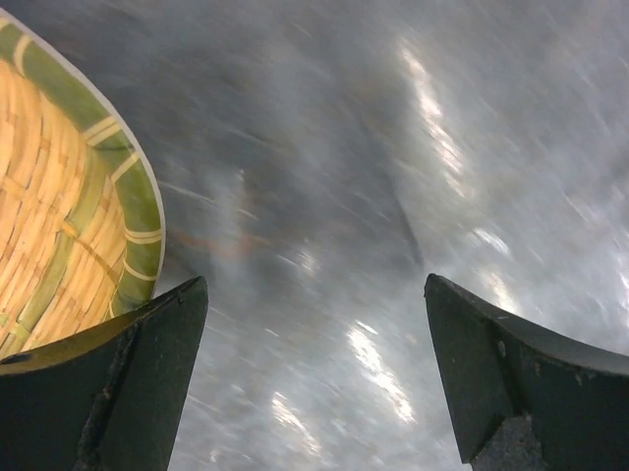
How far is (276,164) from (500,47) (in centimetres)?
8.0

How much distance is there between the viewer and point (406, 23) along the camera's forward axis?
114 millimetres

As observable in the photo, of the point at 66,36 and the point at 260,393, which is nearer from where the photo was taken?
the point at 66,36

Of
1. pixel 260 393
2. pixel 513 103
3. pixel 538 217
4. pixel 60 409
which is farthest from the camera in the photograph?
pixel 260 393

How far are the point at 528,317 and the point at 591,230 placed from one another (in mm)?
46

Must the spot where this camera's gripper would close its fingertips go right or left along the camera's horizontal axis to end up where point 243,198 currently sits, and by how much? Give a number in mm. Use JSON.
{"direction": "left", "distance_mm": 26}

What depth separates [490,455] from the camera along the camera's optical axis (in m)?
0.093

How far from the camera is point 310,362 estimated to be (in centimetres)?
17.8

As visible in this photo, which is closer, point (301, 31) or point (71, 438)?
point (71, 438)

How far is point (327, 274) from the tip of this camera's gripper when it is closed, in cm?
0.8

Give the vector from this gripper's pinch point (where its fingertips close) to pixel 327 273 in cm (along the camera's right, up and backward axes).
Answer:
(0.5, 0.4, -0.5)

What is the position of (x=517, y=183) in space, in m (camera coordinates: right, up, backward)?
(0.072, 0.020, -0.140)

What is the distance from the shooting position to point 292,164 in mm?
133

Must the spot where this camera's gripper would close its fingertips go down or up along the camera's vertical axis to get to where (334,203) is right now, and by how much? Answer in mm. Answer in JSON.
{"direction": "up", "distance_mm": 31}

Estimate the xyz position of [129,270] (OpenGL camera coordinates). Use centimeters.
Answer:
(-6.7, -1.2, -13.5)

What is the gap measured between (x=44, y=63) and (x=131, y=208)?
4.5 cm

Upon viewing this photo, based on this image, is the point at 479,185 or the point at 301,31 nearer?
the point at 301,31

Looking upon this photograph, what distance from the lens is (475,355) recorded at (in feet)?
0.335

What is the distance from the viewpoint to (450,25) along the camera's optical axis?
114 millimetres

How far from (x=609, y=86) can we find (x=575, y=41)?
0.82 inches

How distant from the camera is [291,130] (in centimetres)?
12.7

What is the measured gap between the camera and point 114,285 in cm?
14.5

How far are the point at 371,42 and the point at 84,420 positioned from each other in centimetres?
11.9

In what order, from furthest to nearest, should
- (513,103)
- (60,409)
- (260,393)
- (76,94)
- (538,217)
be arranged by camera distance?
(260,393)
(538,217)
(513,103)
(76,94)
(60,409)

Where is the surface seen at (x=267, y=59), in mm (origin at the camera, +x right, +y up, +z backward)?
(-16, 54, -117)

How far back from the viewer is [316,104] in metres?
0.124

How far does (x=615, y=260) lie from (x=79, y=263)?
21.4 centimetres
